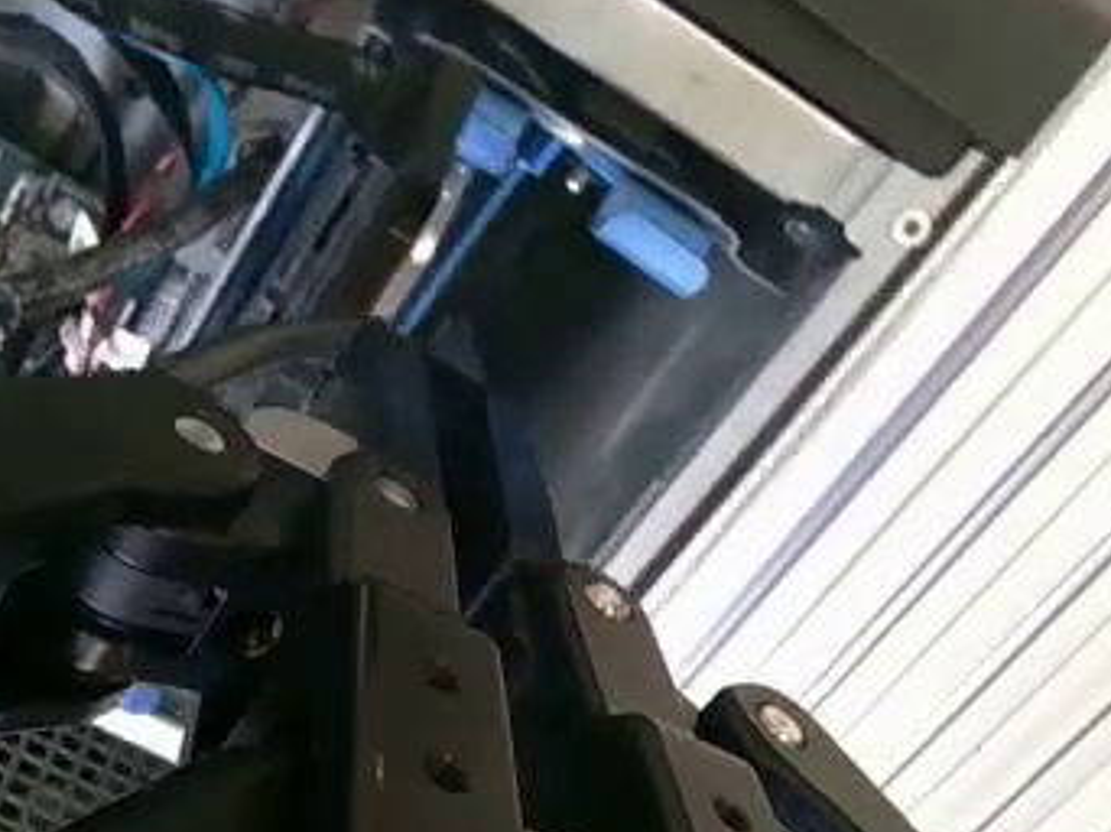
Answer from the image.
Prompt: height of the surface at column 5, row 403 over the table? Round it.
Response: 0.24 meters.

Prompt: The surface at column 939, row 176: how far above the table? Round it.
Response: 0.17 meters.

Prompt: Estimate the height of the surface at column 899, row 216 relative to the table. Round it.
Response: 0.17 meters.

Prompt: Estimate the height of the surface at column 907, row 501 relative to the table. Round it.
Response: 0.00 meters.

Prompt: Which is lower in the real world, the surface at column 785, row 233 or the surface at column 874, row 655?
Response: The surface at column 874, row 655.

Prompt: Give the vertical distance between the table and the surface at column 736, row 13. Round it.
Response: 0.17 meters.

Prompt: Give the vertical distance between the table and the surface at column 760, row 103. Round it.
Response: 0.17 meters.

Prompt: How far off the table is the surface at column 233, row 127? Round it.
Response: 0.12 meters.

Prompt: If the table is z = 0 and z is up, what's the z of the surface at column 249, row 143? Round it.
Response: 0.12 meters.

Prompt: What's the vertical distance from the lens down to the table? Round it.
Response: 0.33 meters.

